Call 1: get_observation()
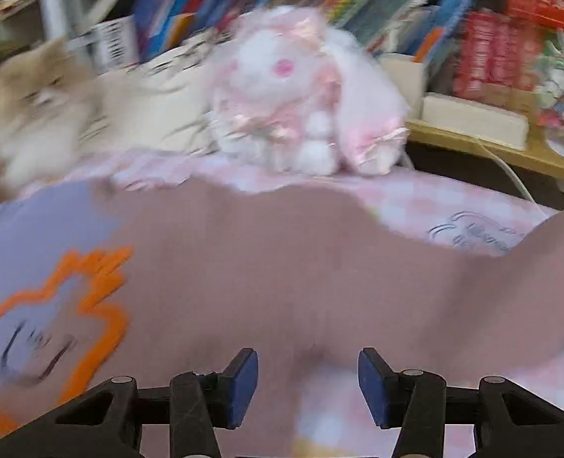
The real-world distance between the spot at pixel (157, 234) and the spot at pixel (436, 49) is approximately 35.8cm.
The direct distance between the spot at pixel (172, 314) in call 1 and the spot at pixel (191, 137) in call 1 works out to 27.4cm.
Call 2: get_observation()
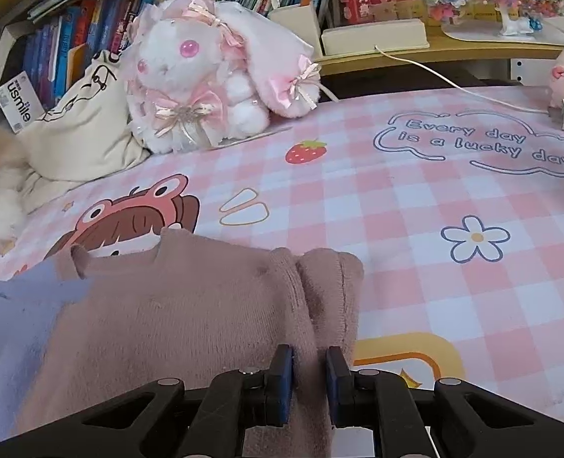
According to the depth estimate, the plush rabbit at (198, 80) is 34.4cm from the camera.
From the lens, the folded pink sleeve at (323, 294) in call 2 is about 16.2cm away.
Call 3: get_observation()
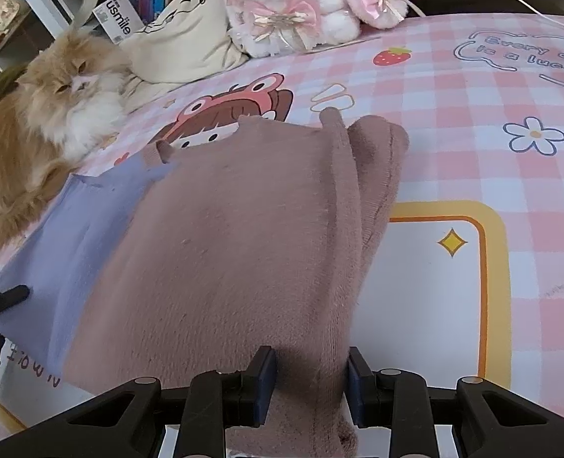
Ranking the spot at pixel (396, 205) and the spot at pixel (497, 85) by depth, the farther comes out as the spot at pixel (497, 85).
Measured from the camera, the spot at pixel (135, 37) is 54.3cm away.
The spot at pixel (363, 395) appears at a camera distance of 8.8cm.
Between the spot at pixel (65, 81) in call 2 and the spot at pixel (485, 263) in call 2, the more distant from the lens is the spot at pixel (65, 81) in call 2.
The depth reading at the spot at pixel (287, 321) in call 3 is 14.5cm.
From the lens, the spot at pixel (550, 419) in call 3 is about 5.6cm away.
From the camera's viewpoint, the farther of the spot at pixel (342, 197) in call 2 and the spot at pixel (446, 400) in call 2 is the spot at pixel (342, 197) in call 2.
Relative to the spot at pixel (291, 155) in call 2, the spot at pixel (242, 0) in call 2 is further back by 8.1cm.
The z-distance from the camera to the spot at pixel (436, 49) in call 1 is 36.8cm.
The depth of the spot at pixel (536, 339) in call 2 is 14.7cm.
